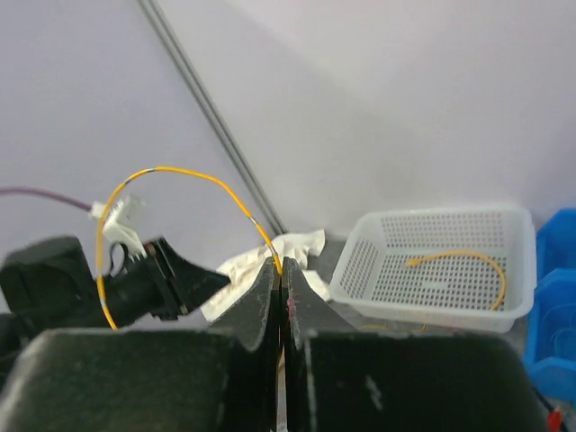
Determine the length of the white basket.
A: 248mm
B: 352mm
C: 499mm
B
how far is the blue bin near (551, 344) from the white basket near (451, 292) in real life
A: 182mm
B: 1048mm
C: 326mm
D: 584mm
A
